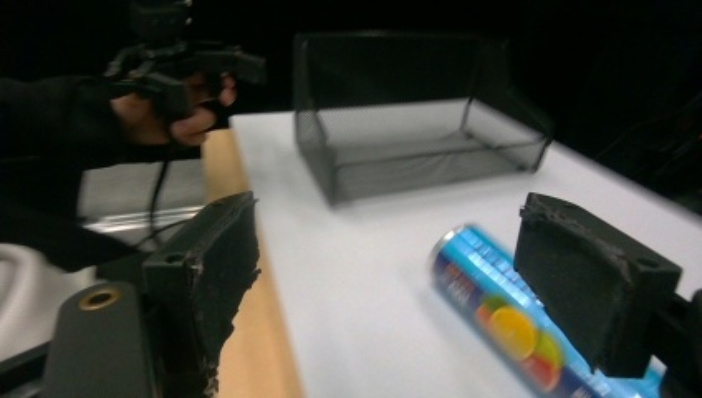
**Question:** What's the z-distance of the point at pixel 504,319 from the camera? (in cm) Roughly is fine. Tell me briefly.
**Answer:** Roughly 24 cm.

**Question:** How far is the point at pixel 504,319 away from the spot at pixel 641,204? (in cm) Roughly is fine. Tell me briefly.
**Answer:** Straight line: 35 cm.

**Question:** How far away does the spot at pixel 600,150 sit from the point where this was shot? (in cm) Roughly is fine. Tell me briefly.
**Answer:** Maybe 170 cm.

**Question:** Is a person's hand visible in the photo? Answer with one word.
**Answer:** Yes

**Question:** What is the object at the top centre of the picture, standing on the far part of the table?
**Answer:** a dark mesh basket

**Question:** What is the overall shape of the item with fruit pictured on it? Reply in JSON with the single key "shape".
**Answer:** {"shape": "cylinder"}

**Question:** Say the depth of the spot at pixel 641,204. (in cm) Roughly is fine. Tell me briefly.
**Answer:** Around 45 cm.

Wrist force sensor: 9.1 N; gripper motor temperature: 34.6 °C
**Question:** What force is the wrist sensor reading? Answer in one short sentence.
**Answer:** The wrist force sensor reads 9.1 N.

